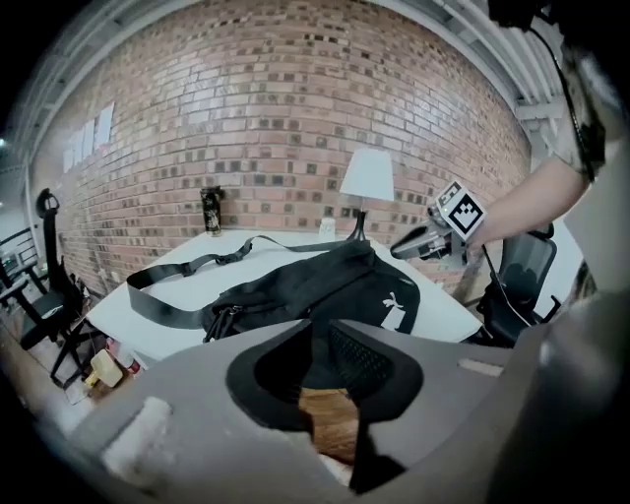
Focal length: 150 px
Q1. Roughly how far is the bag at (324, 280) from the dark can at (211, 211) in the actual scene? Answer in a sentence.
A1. It's about 0.572 m.

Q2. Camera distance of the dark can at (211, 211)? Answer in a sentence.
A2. The depth is 0.532 m.

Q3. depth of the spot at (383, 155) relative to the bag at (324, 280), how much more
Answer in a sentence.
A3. The spot at (383, 155) is 0.205 m farther back.

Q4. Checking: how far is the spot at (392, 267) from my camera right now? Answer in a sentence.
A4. I'd say 0.338 m.

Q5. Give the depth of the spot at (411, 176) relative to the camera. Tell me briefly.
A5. About 0.654 m from the camera.

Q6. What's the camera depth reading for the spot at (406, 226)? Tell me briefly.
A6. Depth: 0.757 m.

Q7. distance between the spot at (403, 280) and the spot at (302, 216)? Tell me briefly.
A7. Just about 0.506 m.

